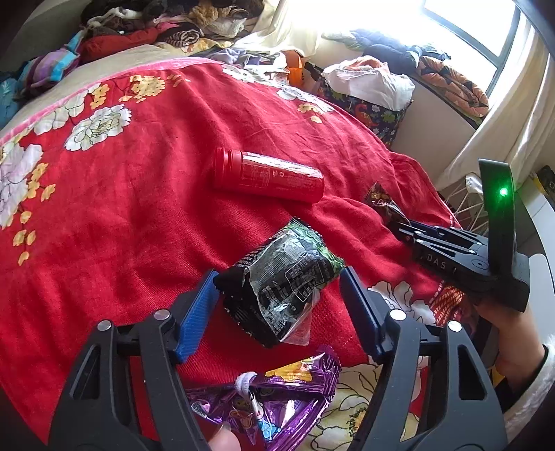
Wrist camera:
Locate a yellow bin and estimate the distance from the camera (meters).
Not in this picture.
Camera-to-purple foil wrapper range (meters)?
0.069 metres.
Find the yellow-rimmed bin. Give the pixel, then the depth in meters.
No yellow-rimmed bin in this image.
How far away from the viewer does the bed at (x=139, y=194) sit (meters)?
0.140 metres.
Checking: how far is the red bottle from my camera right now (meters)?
0.156 metres.
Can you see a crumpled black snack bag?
Yes.
